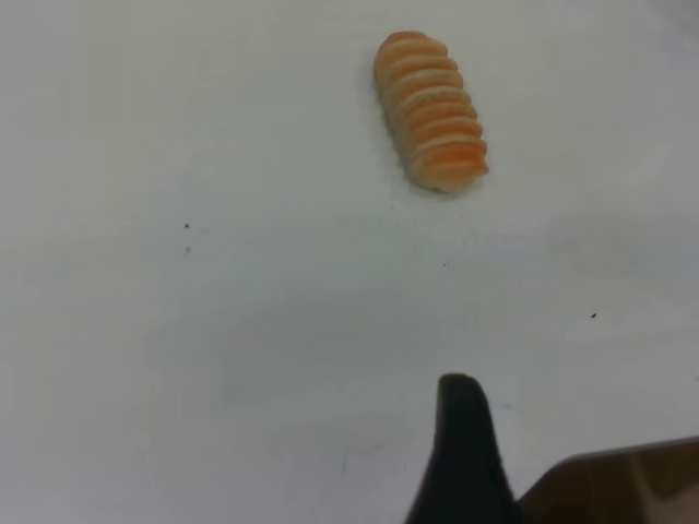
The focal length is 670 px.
Input: Could you tell me how far apart point (x=667, y=415) and point (x=350, y=426) really are?
A. 20.1 cm
B. 33.5 cm
Output: A
Input: in the picture how much farther away point (x=545, y=180) is than point (x=667, y=415)
A. 8.2 cm
B. 4.0 cm
Output: A
Input: From the viewpoint of this shot, is the bread seen at (x=430, y=111) under 100 cm away?
A. Yes
B. No
Output: A
Input: Is point (x=564, y=152) less than 100 cm from the camera?
A. No
B. Yes
Output: B
Input: What's the camera depth reading for point (x=85, y=296)?
A. 22.7 cm
B. 96.8 cm
C. 46.9 cm
Output: C
Input: Need to know the nearer one: point (x=102, y=124) or point (x=350, y=426).
A. point (x=350, y=426)
B. point (x=102, y=124)
Output: A
Input: Estimate how far from the lens point (x=558, y=499) is.
A. 21.1 cm
B. 40.7 cm
Output: B
